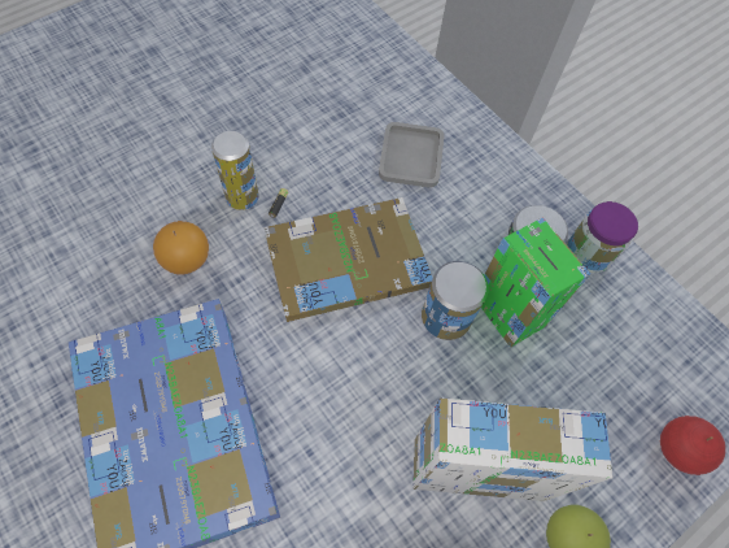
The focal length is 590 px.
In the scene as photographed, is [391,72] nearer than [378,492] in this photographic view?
No

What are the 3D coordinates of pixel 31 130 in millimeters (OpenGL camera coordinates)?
(-567, 244, -985)

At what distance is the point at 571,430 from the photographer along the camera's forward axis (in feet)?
1.935

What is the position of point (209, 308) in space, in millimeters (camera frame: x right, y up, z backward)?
(-211, -47, -790)

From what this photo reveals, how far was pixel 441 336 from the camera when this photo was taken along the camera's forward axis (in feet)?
2.749

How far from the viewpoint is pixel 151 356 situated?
755 millimetres

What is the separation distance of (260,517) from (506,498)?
1.029 feet

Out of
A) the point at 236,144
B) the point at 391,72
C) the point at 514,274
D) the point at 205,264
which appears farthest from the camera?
the point at 391,72

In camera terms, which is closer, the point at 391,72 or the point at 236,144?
the point at 236,144

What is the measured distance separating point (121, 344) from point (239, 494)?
9.88 inches

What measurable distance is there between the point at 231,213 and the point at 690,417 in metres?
0.709

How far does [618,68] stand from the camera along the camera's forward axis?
7.720 feet

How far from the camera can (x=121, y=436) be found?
2.318 ft

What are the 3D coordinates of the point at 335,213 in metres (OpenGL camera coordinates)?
(-0.046, 0.094, -0.913)

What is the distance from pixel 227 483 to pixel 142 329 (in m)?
0.236

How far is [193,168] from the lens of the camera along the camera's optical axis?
96.6 cm

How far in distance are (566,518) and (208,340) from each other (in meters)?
0.492

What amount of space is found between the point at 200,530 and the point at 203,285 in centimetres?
34.9

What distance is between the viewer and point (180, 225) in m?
0.835

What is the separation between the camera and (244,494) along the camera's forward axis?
68.4cm

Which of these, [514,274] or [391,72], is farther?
[391,72]

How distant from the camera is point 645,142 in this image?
218.6 centimetres

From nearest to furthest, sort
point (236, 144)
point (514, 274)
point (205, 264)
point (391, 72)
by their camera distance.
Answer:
point (514, 274) < point (236, 144) < point (205, 264) < point (391, 72)
